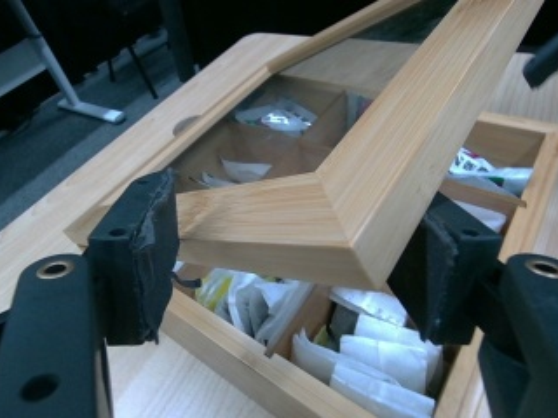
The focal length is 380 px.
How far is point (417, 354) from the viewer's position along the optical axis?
0.606ft

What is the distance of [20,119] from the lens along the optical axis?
190.3 cm

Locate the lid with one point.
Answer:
[367,164]

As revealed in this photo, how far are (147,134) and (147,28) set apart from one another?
2.237 meters

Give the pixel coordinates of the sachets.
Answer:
[360, 357]

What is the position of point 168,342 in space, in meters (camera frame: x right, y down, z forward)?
(-0.078, 0.094, 0.262)

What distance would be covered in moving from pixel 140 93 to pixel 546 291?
6.905 ft

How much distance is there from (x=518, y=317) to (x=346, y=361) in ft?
0.383

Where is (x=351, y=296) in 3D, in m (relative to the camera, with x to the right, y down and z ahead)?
(0.038, 0.047, 0.206)

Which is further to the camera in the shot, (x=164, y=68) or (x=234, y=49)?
(x=164, y=68)

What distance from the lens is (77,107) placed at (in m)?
1.838

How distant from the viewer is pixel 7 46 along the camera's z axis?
5.534ft

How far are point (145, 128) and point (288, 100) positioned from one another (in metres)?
0.213

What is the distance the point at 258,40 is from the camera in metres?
0.589

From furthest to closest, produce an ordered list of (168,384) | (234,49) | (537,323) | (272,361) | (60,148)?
(60,148), (234,49), (168,384), (272,361), (537,323)

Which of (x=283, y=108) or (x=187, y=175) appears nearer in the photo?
(x=187, y=175)

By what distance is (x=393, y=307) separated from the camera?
0.661 ft

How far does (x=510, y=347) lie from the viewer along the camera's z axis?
7.0 centimetres

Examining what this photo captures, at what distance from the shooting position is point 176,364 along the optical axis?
25.0 cm
